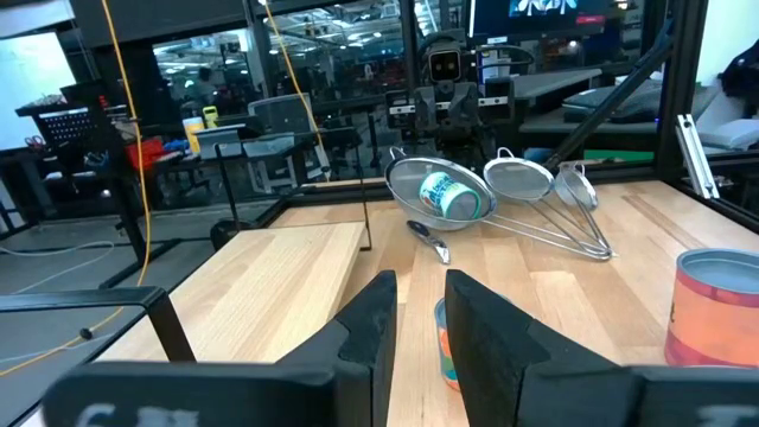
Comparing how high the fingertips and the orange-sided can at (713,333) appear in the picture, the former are higher.
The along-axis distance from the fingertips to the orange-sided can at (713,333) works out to 12.5 centimeters.
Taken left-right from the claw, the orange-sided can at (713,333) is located 21.9 centimeters right.
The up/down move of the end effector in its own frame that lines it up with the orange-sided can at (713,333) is 11.1 centimeters down.
